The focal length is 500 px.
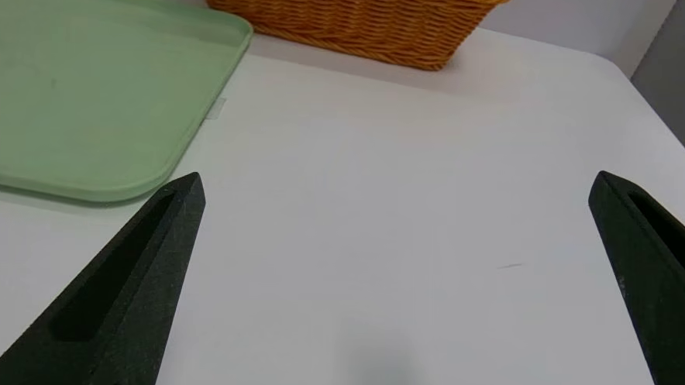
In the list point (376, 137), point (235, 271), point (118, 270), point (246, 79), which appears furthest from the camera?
point (246, 79)

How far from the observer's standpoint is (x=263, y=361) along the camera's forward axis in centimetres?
20.8

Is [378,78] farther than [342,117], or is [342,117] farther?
[378,78]

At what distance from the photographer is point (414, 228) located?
0.963 feet

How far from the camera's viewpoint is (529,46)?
593 millimetres

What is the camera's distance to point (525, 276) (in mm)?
279

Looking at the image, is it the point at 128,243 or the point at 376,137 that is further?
the point at 376,137

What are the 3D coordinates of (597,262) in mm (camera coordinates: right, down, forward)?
(155, 42, 300)

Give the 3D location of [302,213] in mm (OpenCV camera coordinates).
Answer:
(-23, 12, 287)

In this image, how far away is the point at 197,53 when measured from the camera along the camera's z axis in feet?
1.36

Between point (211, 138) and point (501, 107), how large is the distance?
258 millimetres

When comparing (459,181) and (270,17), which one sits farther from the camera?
(270,17)

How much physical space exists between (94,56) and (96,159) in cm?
13.0

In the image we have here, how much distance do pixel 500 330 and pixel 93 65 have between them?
0.33 meters

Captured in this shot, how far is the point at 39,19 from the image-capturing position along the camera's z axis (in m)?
0.41

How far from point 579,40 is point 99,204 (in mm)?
574

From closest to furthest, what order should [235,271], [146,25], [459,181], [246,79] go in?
[235,271] → [459,181] → [246,79] → [146,25]

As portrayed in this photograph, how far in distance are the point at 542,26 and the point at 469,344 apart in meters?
0.49

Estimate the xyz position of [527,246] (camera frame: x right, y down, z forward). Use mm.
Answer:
(111, 33, 299)

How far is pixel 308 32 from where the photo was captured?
46.4cm

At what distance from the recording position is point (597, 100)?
50.3 cm

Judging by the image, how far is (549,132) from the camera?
42.6 centimetres

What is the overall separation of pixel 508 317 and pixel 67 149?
26.1cm
